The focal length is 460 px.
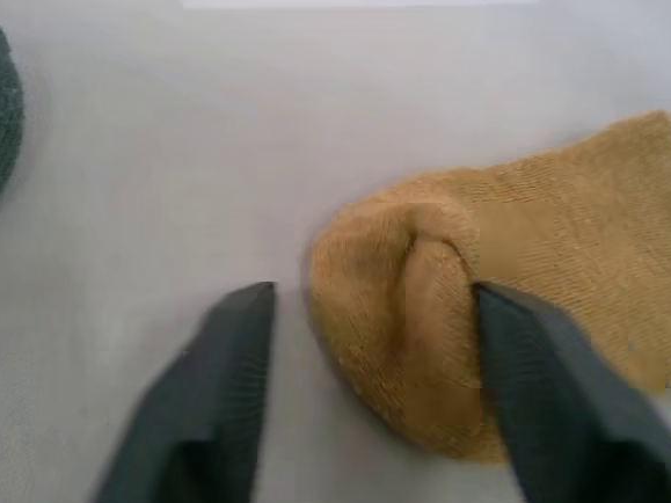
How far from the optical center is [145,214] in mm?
107

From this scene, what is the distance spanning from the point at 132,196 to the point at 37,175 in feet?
0.070

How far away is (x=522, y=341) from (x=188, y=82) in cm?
11.4

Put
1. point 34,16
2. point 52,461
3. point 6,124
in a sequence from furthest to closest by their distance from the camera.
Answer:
point 34,16 > point 6,124 > point 52,461

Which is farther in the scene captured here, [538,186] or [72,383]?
[538,186]

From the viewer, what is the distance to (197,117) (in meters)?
0.127

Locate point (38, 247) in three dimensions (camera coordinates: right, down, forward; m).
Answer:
(-0.063, -0.001, 0.096)

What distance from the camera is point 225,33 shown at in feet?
0.491

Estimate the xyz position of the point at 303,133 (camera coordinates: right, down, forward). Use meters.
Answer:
(-0.009, -0.034, 0.134)

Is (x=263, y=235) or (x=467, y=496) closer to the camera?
(x=467, y=496)

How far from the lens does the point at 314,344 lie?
10.0 centimetres

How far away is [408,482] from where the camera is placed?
0.089 meters

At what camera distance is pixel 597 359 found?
6.9 cm

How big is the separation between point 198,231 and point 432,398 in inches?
2.56

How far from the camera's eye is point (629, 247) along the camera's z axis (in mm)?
135

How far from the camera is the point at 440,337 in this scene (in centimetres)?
9.7

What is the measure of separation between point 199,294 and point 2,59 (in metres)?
0.073

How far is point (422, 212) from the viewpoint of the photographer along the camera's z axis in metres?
0.110

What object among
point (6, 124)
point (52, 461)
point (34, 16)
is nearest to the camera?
point (52, 461)

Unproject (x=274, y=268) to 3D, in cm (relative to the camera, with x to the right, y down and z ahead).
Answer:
(-1.4, 0.4, 10.6)

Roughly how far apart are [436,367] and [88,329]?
0.072m

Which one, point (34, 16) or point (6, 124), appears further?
point (34, 16)
